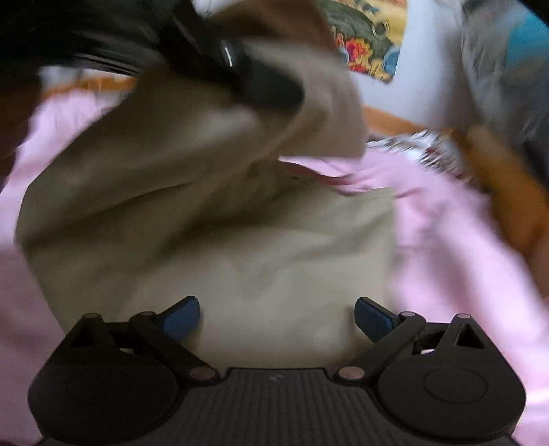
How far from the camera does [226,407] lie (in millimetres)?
44

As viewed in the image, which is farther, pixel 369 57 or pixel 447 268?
pixel 369 57

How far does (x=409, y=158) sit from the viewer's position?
1.154 ft

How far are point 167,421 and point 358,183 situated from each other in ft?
1.132

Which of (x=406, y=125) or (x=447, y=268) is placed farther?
(x=406, y=125)

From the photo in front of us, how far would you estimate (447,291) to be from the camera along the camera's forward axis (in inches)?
6.29

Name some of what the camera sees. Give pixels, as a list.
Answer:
- beige garment (260, 274)

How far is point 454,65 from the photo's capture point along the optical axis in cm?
41.9

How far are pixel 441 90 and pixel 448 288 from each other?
0.594 metres

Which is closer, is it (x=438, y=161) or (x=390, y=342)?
(x=390, y=342)

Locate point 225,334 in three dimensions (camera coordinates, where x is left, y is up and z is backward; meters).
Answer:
(0.030, -0.054, -0.133)

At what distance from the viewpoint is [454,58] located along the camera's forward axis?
40.8 cm

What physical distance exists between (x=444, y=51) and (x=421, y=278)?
0.638 metres

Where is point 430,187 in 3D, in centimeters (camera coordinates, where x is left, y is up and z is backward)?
(-21.3, 7.1, -30.4)

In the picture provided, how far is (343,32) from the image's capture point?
17.59 inches

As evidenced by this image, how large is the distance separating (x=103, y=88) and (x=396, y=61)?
0.801 metres

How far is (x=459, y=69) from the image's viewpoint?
420 mm

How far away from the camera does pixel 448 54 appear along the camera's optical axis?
407 mm
